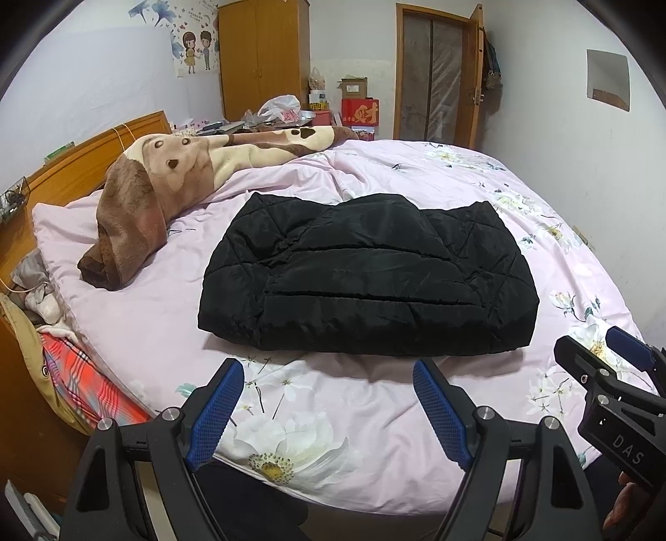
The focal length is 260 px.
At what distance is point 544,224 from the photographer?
0.526 m

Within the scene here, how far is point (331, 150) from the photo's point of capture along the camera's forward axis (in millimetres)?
1002

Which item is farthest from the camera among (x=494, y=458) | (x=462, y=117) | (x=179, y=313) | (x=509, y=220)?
(x=462, y=117)

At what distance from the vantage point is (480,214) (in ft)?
1.176

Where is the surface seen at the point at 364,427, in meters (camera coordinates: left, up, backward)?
(-0.037, -0.155, -0.258)

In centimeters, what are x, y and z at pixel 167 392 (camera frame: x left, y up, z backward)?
(21.1, -13.1, -26.1)

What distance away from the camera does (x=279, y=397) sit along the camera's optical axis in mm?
280

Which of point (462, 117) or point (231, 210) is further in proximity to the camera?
point (462, 117)

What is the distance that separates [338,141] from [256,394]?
1.166 m

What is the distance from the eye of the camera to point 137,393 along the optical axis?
0.256 meters

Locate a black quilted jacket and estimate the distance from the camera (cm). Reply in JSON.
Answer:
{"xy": [366, 283], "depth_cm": 29.9}

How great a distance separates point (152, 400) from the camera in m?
0.252

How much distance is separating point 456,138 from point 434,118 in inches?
13.71

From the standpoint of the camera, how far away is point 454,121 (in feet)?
7.636

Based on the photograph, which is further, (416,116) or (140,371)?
(416,116)

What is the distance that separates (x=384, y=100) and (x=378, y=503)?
297.7cm

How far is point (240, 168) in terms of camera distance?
75.4cm

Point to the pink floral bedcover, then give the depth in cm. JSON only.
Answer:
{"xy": [333, 408], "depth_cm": 27.7}

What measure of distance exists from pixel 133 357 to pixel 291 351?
25.3cm
